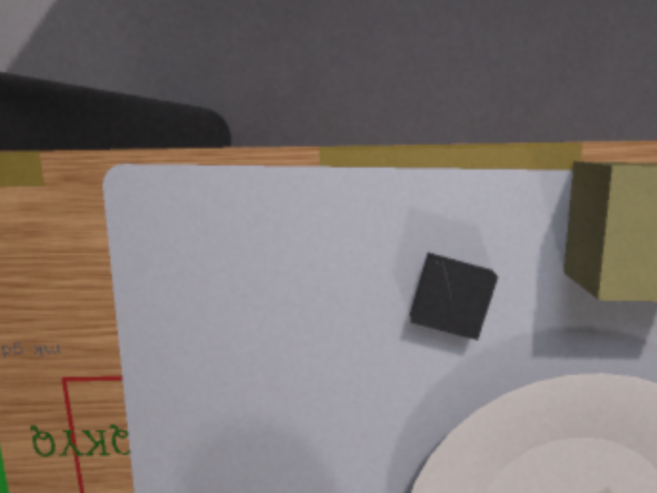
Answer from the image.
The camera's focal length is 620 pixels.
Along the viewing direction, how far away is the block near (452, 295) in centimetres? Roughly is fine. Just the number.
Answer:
32
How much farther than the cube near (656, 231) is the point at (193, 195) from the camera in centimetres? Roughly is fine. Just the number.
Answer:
8
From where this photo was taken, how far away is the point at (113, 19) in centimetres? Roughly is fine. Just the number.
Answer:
97
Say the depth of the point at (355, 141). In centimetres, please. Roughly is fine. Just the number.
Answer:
96
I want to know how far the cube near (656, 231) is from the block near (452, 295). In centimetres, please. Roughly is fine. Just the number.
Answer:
10
